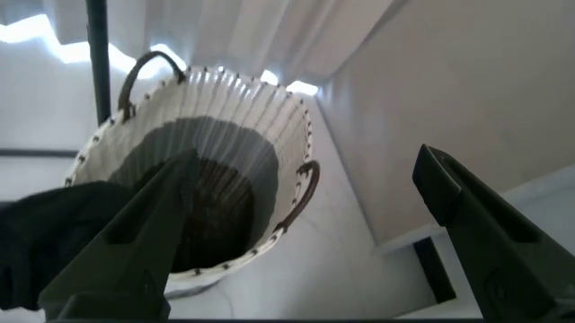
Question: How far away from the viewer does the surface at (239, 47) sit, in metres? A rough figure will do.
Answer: around 1.15 m

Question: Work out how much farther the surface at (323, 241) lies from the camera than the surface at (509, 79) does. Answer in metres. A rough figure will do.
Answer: around 0.23 m

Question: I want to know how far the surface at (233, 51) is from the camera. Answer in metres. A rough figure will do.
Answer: around 1.17 m

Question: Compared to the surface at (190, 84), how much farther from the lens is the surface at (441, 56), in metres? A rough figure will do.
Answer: around 0.38 m

